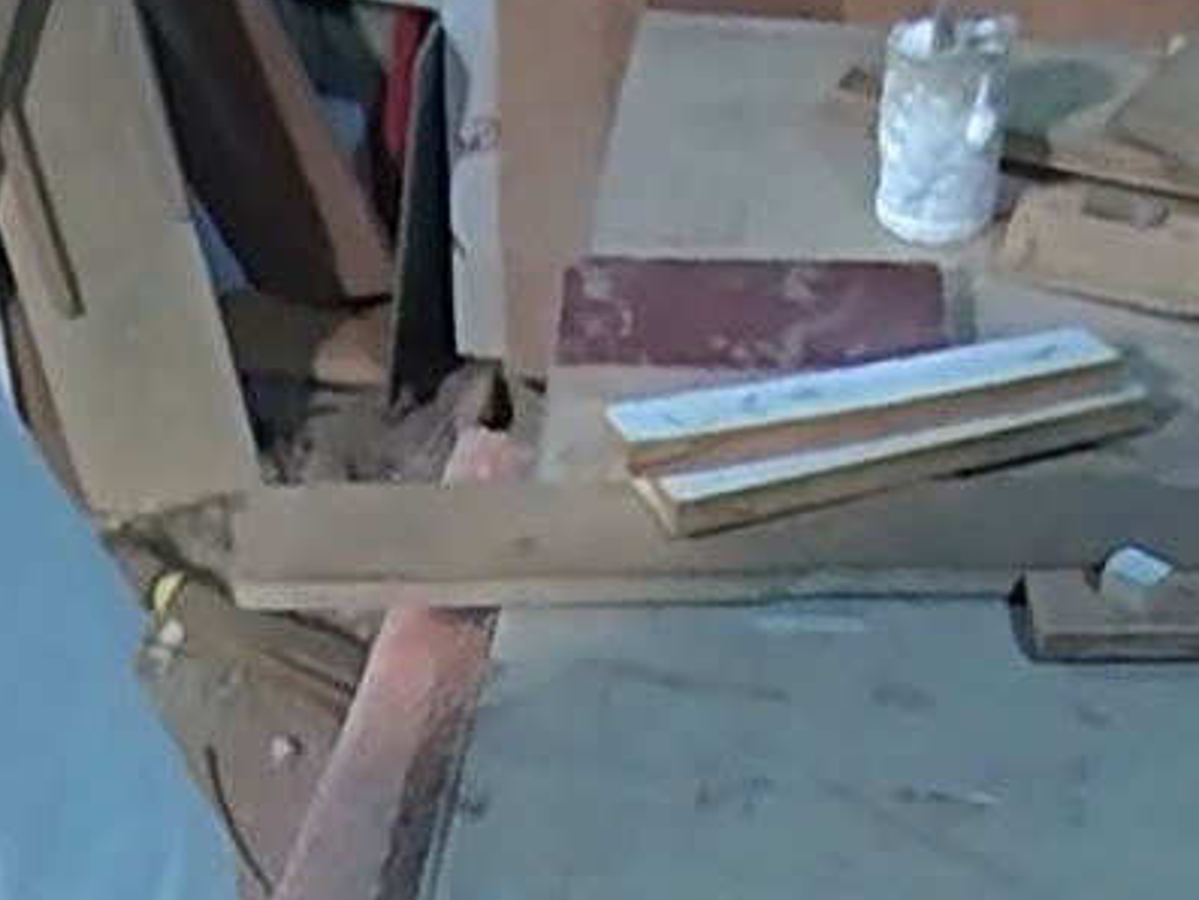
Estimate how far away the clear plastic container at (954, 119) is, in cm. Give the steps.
Edge pixels: (951, 0), (919, 247)
Physical size ≈ 13.3 cm
Apparent size = √((951 - 919)² + (247 - 0)²) = 249 px
Focal length ≈ 2010 px
Distance from the camera = focal length · physical size / apparent size = 2010 · 13.3 / 249 = 107.4 cm
